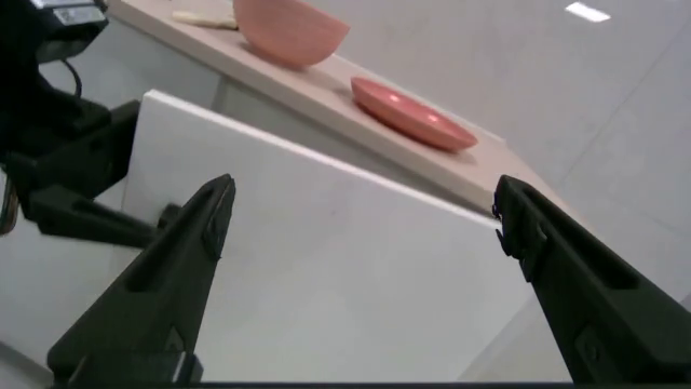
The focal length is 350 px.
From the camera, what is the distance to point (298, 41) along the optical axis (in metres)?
0.386

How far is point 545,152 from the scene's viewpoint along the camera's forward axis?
33.60 inches

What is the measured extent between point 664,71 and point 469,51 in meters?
0.410

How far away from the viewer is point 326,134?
1.142 ft

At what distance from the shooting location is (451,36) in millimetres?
831

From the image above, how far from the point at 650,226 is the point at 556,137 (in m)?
0.317

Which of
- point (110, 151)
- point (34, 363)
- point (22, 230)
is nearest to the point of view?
point (110, 151)

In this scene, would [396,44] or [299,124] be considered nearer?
[299,124]

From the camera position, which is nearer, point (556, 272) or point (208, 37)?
point (556, 272)

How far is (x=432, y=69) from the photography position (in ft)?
2.836

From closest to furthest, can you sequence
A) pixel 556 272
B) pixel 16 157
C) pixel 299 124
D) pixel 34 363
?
pixel 556 272
pixel 16 157
pixel 299 124
pixel 34 363

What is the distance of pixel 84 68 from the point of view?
40.9cm

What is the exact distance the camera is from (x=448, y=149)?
382 mm

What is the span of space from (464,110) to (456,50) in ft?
0.477

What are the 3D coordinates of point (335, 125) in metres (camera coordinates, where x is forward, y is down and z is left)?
(0.334, -0.065, 0.005)

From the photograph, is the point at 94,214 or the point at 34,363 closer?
the point at 94,214

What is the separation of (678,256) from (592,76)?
0.496 m

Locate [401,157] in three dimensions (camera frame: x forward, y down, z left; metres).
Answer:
(0.328, -0.035, -0.057)

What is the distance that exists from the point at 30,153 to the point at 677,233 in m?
1.177

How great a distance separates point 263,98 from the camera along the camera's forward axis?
0.355m

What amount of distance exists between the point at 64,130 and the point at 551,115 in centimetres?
92.1

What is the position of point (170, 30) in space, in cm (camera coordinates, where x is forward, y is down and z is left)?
(35.2, -16.5, 17.0)

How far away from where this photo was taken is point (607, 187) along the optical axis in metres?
0.840
